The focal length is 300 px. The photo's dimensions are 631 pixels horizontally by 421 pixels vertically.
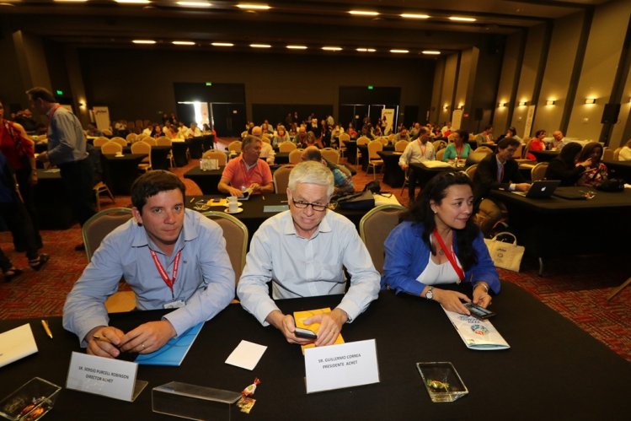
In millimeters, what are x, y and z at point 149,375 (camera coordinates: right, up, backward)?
(-525, -519, -958)

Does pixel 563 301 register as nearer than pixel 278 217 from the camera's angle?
No

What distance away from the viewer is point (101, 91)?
15484 millimetres

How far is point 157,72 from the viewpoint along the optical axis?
15500mm

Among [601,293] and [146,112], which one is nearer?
[601,293]

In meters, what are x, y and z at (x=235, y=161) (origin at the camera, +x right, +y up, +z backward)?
(-1.01, 0.62, -3.82)

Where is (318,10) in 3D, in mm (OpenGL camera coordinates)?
(103, 6093, -9250)

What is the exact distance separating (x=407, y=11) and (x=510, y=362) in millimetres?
10807

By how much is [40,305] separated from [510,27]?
14.9 meters

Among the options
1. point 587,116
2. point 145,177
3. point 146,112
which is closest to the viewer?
point 145,177

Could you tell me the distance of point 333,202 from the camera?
3176 millimetres

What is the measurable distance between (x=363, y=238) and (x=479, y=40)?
558 inches

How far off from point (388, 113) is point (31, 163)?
53.4 ft

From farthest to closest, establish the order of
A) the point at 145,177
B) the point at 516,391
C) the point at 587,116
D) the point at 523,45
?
the point at 523,45 > the point at 587,116 > the point at 145,177 > the point at 516,391

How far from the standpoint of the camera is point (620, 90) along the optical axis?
27.9 ft

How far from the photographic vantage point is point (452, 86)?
1493 centimetres

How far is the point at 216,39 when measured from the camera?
12164 millimetres

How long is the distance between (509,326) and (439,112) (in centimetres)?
1760

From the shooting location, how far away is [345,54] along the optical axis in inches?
625

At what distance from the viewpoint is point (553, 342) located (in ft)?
3.59

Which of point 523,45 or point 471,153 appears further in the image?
point 523,45

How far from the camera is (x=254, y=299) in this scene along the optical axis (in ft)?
4.07

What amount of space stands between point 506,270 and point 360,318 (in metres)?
3.08
